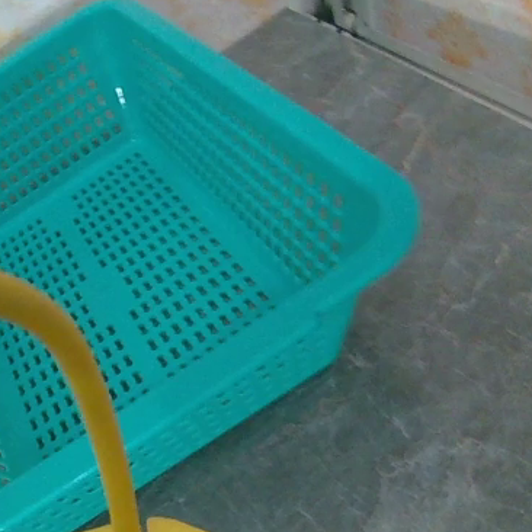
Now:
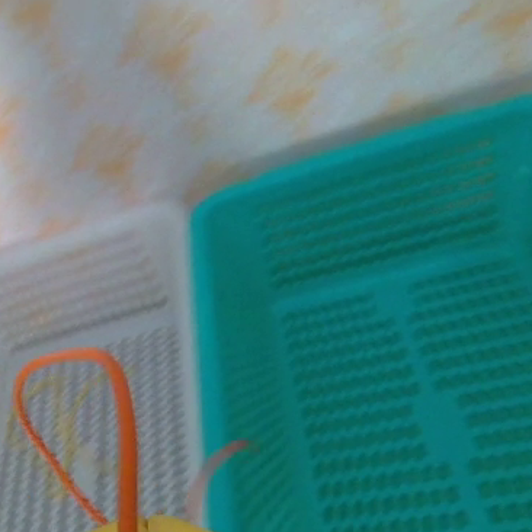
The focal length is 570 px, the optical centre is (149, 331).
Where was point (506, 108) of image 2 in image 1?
[73, 18]
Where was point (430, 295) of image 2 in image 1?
[86, 199]
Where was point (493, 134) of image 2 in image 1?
[74, 43]
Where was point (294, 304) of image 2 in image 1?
out of view
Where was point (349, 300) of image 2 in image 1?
[25, 227]
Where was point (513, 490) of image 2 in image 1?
[162, 322]
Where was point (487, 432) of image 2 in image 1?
[138, 286]
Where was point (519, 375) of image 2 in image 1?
[156, 233]
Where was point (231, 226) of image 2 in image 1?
out of view
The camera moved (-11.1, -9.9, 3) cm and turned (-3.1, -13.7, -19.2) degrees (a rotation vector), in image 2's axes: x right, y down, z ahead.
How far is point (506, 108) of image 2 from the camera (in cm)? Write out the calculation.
In image 1: (73, 18)
Lens distortion: small
Corrected for the turn = (73, 18) rotated by (3.1, 13.7, 19.2) degrees = (326, -14)
Shift in x = 326 - 506 = -180 px
Pixels from centre = 326 - 149 = 177 px
Depth = (focal length · move right - pixels from centre · move ahead) / shift = (570 · (-11.1) - 177 · 3) / (-180) = (-6327 - 531) / (-180) = -6858 / (-180) = 38.1 cm
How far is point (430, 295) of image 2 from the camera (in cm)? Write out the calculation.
In image 1: (86, 199)
Lens distortion: small
Corrected for the turn = (86, 199) rotated by (3.1, 13.7, 19.2) degrees = (274, 174)
Shift in x = 274 - 430 = -156 px
Pixels from centre = 274 - 149 = 125 px
Depth = (focal length · move right - pixels from centre · move ahead) / shift = (570 · (-11.1) - 125 · 3) / (-156) = (-6327 - 375) / (-156) = -6702 / (-156) = 43.0 cm
